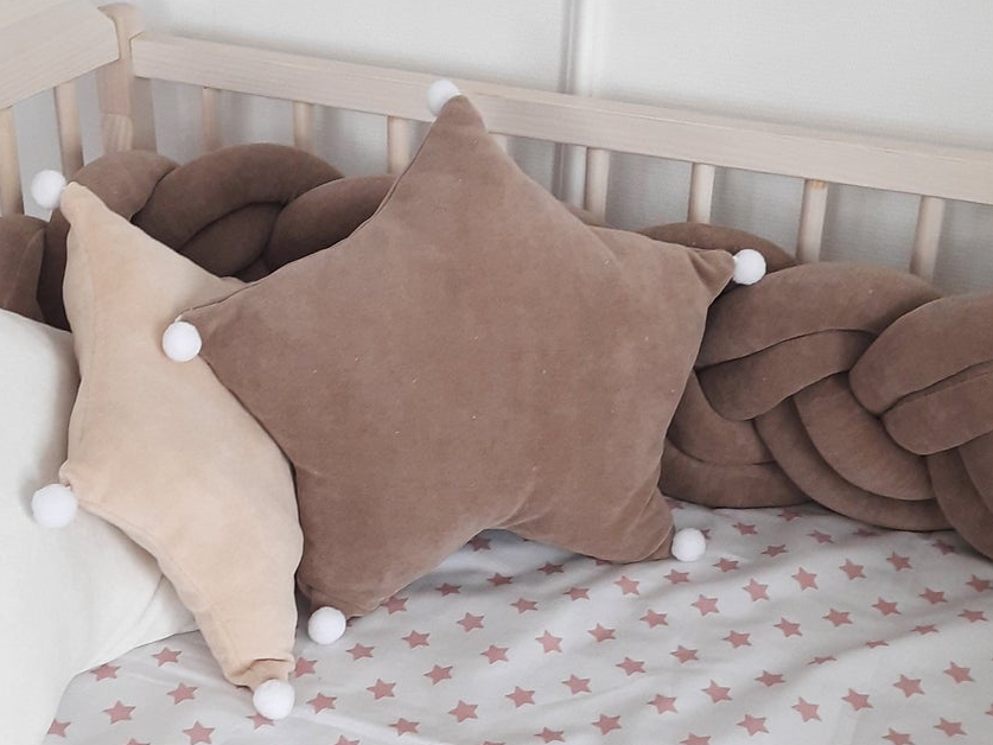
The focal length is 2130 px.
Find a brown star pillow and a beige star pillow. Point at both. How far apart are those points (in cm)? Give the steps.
Brown star pillow: at (465, 370), depth ≈ 134.6 cm
Beige star pillow: at (180, 447), depth ≈ 129.5 cm
Offset in the image plane ≈ 18.0 cm
Depth offset = 134.6 - 129.5 = 5.1 cm
Distance = √(offset in the image plane² + depth offset²) = √(18.0² + 5.1²) = 18.7 cm
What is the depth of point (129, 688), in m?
1.308
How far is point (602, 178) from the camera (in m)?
1.552
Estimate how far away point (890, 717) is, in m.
1.288
